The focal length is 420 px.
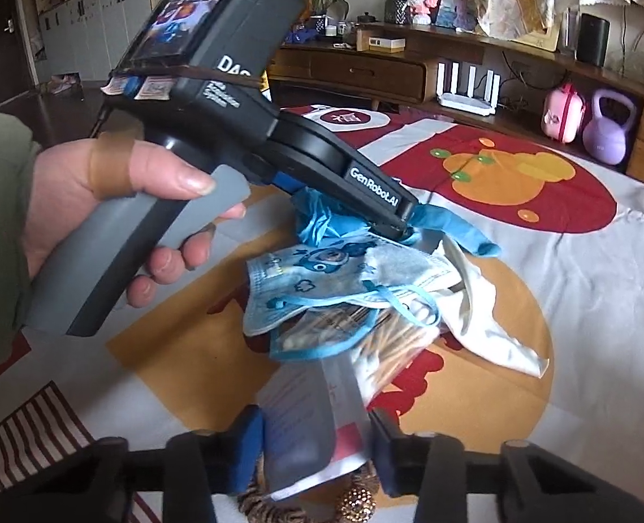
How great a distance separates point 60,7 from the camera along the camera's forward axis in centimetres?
302.7

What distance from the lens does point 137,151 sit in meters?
0.158

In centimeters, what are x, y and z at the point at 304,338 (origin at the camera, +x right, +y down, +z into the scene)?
(-0.7, 3.3, 17.6)

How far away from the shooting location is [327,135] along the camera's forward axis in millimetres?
175

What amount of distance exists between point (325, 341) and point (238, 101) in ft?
0.339

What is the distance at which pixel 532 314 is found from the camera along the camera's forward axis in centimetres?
23.3

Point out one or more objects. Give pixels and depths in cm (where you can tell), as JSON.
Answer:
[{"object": "blue glove", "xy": [325, 221], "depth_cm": 26.0}, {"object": "flat translucent packet", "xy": [308, 423]}, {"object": "white glove", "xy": [489, 322], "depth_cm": 21.2}, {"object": "brown scrunchie", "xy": [308, 509], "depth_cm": 14.0}]

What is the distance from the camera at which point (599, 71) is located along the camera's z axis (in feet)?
4.004

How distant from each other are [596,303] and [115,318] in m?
0.314

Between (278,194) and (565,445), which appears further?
(278,194)

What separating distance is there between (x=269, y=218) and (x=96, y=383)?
0.580 ft

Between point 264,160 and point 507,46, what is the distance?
1602 millimetres

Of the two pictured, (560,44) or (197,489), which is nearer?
(197,489)

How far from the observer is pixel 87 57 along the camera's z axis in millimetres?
3151

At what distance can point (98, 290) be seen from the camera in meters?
0.176

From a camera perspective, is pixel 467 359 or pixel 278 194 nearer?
pixel 467 359

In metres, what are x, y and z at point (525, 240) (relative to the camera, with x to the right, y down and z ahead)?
(0.154, -0.020, 0.295)

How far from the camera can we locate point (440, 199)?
33.8 centimetres
